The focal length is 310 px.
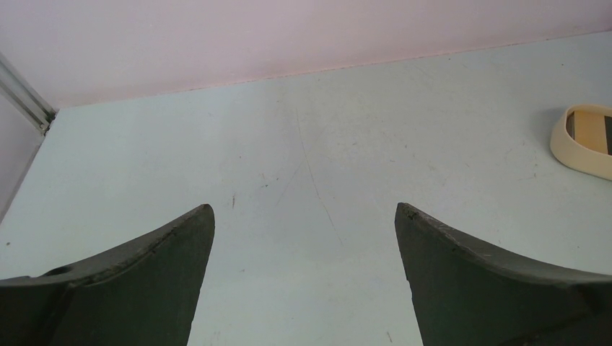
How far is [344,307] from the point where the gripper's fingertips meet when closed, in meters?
0.226

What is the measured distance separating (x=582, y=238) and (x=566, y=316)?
0.423 metres

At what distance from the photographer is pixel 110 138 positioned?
515mm

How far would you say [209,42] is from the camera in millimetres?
524

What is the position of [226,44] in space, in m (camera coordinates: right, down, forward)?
(-0.140, -0.224, 0.532)

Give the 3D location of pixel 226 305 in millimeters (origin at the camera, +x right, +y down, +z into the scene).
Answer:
(-90, 145, 341)

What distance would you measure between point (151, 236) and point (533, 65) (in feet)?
2.313

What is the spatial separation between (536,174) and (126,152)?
0.610m

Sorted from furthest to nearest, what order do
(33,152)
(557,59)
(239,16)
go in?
(557,59)
(33,152)
(239,16)

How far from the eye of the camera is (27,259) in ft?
1.273

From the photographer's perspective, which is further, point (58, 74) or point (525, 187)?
point (58, 74)

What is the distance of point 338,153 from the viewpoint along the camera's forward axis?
467mm

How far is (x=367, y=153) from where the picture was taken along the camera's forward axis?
0.464 meters

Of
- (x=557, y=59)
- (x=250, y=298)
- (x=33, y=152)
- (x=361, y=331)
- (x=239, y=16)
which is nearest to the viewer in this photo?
(x=361, y=331)

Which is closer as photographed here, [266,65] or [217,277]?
[217,277]

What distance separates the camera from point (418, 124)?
1.628ft

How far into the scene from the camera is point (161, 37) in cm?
50.6

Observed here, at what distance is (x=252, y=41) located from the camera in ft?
1.759

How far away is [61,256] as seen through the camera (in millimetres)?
388

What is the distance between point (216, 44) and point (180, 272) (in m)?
0.505

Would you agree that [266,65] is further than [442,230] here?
Yes

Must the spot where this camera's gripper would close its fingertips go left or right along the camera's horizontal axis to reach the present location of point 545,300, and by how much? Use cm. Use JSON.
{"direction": "right", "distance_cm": 4.5}

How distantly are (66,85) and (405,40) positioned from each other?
24.38 inches

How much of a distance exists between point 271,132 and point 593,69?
58.9 cm

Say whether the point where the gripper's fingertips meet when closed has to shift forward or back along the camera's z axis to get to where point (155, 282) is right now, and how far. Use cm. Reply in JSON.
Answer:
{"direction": "back", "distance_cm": 5.8}

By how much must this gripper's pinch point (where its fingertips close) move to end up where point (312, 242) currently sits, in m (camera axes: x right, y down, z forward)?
(0.008, 0.067, 0.232)

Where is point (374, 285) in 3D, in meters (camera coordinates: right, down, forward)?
(0.075, 0.124, 0.346)
